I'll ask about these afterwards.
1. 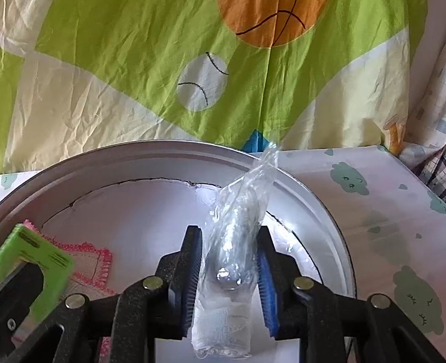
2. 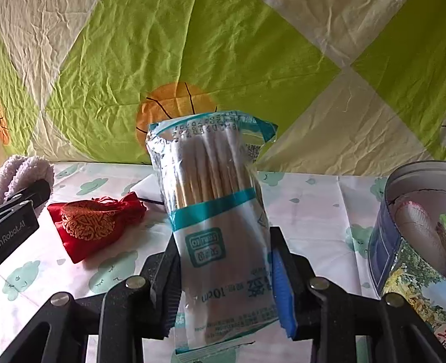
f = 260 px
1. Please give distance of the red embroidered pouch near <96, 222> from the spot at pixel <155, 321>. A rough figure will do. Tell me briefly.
My estimate is 23 cm.
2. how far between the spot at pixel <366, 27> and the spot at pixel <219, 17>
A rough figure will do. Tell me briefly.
My estimate is 20 cm.
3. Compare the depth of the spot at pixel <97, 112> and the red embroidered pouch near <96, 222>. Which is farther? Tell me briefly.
I'd go with the spot at pixel <97, 112>.
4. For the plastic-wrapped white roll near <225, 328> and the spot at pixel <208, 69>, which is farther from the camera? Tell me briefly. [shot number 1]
The spot at pixel <208, 69> sits farther back.
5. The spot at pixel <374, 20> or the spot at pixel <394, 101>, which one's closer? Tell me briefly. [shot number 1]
It's the spot at pixel <374, 20>.
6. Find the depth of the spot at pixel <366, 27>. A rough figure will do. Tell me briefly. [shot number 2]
Estimated at 26 cm.
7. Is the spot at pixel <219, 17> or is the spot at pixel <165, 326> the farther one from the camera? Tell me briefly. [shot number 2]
The spot at pixel <219, 17>, I'd say.
